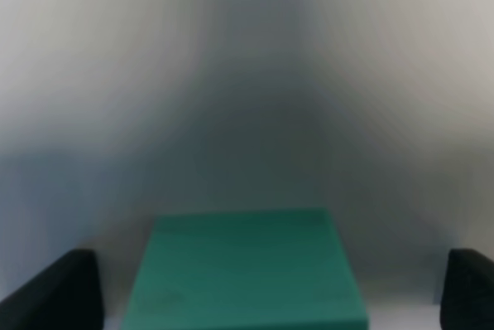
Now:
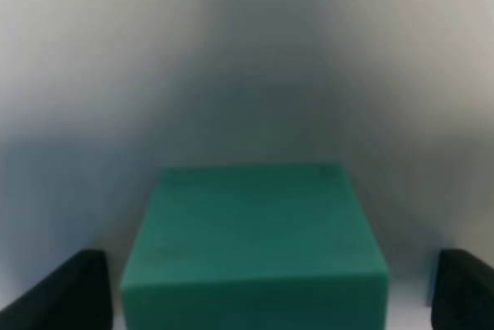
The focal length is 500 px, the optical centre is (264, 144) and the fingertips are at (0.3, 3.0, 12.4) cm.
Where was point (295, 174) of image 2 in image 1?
[285, 217]
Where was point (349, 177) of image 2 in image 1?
[336, 222]
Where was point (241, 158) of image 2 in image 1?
[233, 202]
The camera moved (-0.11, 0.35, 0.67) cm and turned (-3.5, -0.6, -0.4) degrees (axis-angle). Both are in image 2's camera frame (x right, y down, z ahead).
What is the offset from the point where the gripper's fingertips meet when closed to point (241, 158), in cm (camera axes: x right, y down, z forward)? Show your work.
Match in image 1: (233, 202)
Lens distortion: small
With the camera's turn undone = (233, 202) rotated by (3.5, 0.6, 0.4) degrees = (238, 171)
Disparity in y = 171 − 158 = 13 px
Pixels from centre = 171 − 144 = 27 px
Depth = (focal length × move down − pixels from centre × move ahead) ÷ disparity = (500 × 0.35 − 27 × 0.67) ÷ 13 = (175 − 18.09) ÷ 13 = 156.91 ÷ 13 = 12.1 cm
Right of the camera = (x − centre x) × depth ÷ focal length = (241 − 264) × 12.1 ÷ 500 = -0.6 cm
Down from the camera = (y − centre y) × depth ÷ focal length = (158 − 144) × 12.1 ÷ 500 = 0.3 cm
Offset = (right, down, depth) − fingertips = (-0.6, 0.3, 12.1) − (0.3, 3.0, 12.4) = (-0.9, -2.7, -0.3) cm
Is that point where the fingertips would close? no
